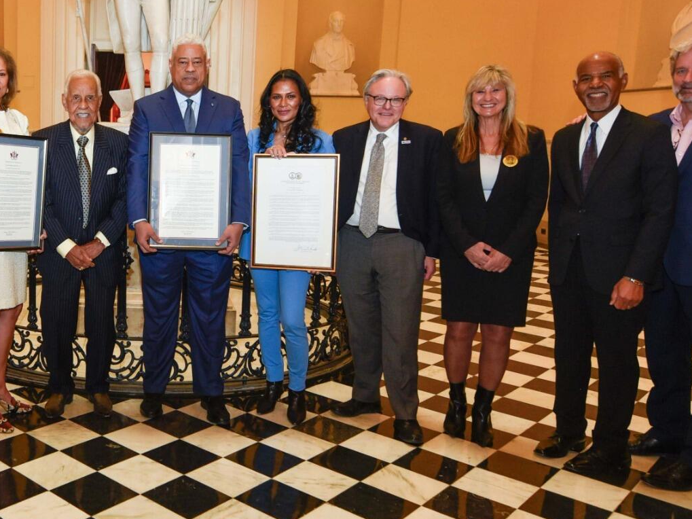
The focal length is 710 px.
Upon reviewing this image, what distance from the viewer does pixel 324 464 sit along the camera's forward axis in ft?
10.5

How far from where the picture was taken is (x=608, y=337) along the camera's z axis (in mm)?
3312

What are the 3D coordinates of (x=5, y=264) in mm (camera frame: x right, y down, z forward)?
(-1530, 36, 2939)

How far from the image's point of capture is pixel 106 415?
3.40m

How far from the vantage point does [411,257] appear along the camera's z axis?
3.43 meters

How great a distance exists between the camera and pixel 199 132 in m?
3.21

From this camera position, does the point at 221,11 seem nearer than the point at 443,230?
No

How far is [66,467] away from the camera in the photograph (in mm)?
2877

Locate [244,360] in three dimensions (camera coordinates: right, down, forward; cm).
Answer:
(-58, 56, 398)

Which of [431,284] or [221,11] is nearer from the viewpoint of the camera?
[431,284]

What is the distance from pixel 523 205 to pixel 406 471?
1.25 m

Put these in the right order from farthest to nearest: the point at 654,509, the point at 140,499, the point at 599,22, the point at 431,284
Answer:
the point at 599,22, the point at 431,284, the point at 654,509, the point at 140,499

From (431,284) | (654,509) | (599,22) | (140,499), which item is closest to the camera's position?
(140,499)

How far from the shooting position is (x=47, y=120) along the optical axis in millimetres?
9033

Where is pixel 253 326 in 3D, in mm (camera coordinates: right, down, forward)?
(-655, 454, 4866)

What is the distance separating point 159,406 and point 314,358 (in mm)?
1188

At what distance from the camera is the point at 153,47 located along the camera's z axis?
4988mm

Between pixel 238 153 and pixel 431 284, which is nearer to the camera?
pixel 238 153

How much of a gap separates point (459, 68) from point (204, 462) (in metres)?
8.26

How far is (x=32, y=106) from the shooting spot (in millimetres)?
9148

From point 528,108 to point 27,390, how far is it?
858 centimetres

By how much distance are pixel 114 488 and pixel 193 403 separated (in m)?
0.97

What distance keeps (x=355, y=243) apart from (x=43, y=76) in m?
7.37
